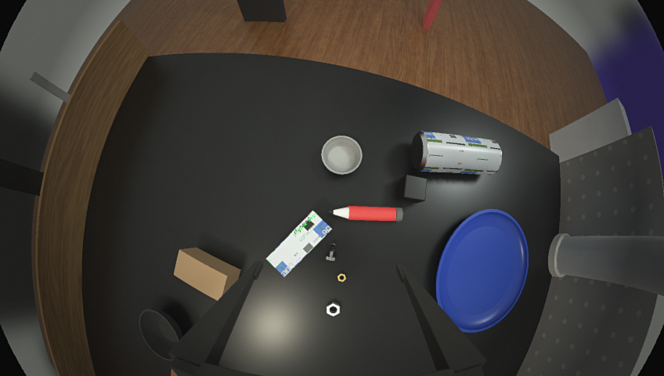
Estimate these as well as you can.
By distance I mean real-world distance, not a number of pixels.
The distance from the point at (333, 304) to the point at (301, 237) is 10.0 centimeters.
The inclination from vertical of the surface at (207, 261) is 1 degree.
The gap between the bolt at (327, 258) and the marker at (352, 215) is 3.4 centimeters.
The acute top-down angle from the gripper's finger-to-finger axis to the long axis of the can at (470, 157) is 1 degree.
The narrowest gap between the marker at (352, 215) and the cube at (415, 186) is 1.1 centimeters.
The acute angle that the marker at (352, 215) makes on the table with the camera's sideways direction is 3 degrees.
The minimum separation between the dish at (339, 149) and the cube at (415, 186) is 5.9 centimeters.
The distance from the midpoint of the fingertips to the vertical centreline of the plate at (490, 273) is 24.3 centimeters.
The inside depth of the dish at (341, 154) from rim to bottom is 1.6 centimeters.
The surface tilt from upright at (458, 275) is 90 degrees.
